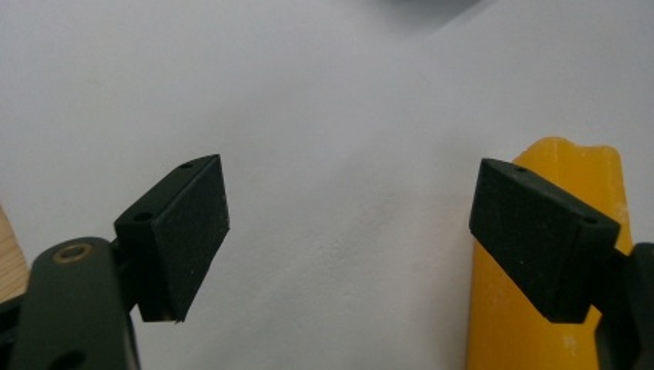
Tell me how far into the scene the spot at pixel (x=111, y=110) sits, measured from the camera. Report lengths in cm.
approximately 21.0 centimeters
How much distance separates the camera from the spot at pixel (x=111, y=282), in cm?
approximately 6.1 centimeters
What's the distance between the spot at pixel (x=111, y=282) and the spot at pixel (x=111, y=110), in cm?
approximately 19.0 centimeters
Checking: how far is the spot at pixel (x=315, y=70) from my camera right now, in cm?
approximately 22.8 centimeters
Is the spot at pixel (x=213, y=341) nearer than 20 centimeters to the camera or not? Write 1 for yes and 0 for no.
1
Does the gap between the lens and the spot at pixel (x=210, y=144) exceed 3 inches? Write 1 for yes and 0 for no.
1
